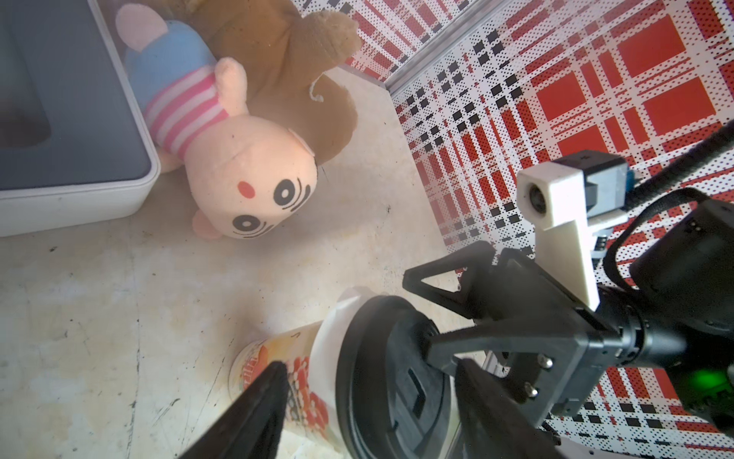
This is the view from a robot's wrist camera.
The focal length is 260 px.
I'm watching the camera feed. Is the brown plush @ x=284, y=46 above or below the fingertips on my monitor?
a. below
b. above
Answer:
b. above
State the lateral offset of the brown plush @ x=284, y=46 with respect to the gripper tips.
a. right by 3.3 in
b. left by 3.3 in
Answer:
b. left by 3.3 in
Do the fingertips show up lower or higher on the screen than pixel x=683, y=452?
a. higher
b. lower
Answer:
a. higher
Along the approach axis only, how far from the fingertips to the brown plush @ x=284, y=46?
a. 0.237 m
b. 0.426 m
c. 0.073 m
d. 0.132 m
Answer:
a. 0.237 m
